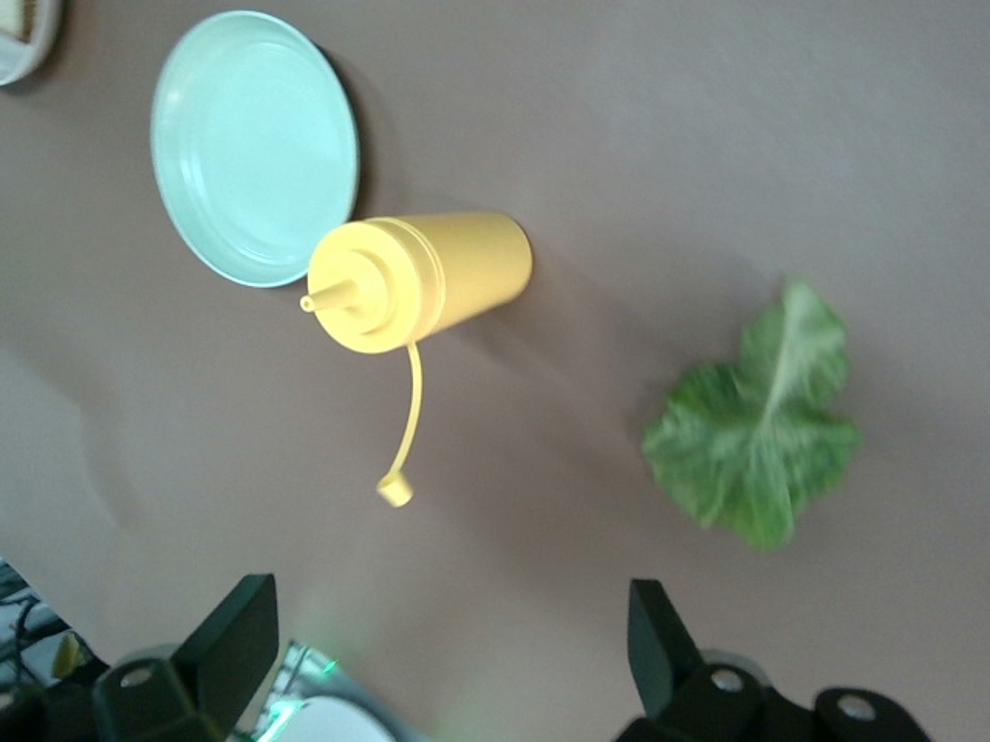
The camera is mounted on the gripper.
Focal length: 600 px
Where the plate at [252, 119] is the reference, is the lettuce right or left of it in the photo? Right
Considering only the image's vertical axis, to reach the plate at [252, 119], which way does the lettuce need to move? Up
